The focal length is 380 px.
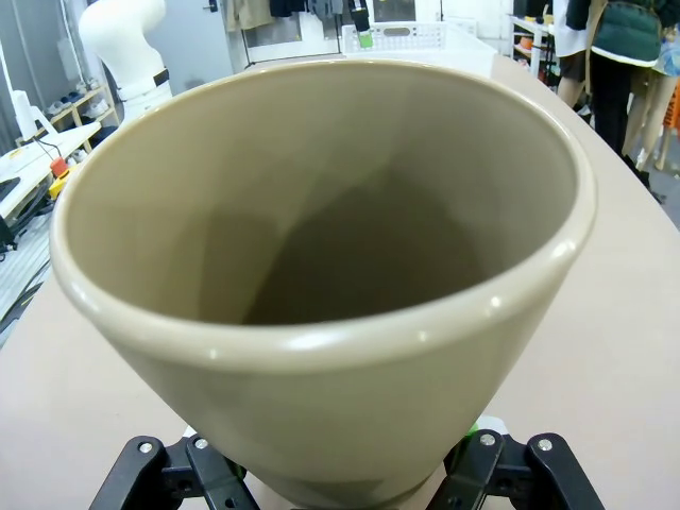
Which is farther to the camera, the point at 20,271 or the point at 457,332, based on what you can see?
the point at 20,271

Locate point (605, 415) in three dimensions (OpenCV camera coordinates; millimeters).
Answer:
(140, 78, 163)

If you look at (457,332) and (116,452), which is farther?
(116,452)

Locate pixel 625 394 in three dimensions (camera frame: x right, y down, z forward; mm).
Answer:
(159, 70, 169)

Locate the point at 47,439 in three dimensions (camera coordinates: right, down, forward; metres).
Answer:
(-0.189, 0.107, 0.177)

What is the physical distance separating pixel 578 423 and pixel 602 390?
1.09 inches

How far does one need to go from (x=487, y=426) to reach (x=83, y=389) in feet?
0.788

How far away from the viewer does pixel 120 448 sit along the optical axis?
0.579ft

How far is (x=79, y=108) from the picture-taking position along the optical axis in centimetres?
239.4

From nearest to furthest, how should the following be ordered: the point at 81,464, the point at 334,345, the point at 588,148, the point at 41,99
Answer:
the point at 334,345, the point at 81,464, the point at 588,148, the point at 41,99

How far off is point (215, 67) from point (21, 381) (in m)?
3.731

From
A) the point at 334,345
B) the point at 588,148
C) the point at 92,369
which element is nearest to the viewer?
the point at 334,345

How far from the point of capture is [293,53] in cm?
343.1

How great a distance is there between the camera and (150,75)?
0.633m

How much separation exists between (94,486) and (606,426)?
27.9 centimetres

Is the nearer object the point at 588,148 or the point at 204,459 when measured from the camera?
the point at 204,459

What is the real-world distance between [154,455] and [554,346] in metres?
0.208

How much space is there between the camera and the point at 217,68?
3.199 meters

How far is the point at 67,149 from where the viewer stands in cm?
83.5

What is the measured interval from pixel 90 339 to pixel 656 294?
0.411 m

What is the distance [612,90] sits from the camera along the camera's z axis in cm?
125.6

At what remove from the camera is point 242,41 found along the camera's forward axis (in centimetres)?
329.8

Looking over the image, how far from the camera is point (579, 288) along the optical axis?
0.228 m
